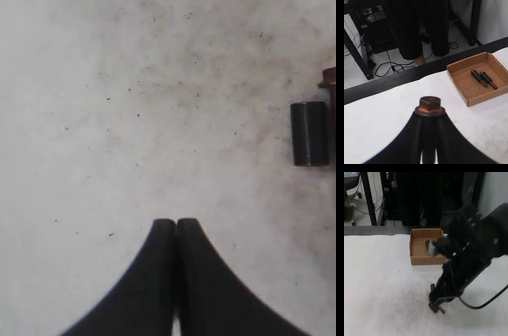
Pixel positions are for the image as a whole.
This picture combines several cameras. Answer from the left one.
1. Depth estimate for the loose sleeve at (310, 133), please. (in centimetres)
approx. 20.7 centimetres
